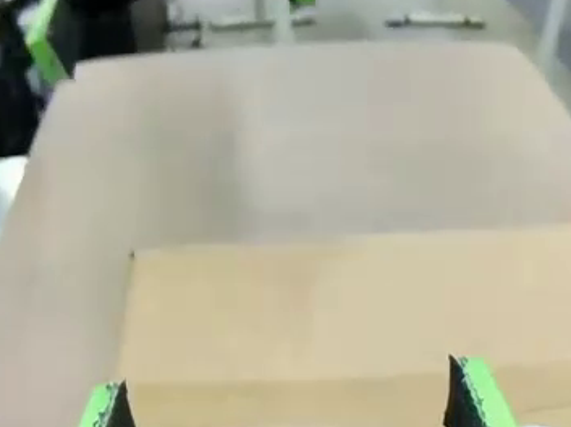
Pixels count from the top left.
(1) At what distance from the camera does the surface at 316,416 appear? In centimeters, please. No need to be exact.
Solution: The surface at 316,416 sits about 25 cm away.
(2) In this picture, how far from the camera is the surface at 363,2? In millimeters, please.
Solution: 2735 mm, roughly.
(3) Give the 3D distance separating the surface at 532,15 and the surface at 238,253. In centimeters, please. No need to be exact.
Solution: Straight line: 283 cm.
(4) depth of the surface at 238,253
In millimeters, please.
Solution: Roughly 323 mm.
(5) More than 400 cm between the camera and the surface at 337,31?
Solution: No.
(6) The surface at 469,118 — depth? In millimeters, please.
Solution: Around 613 mm.
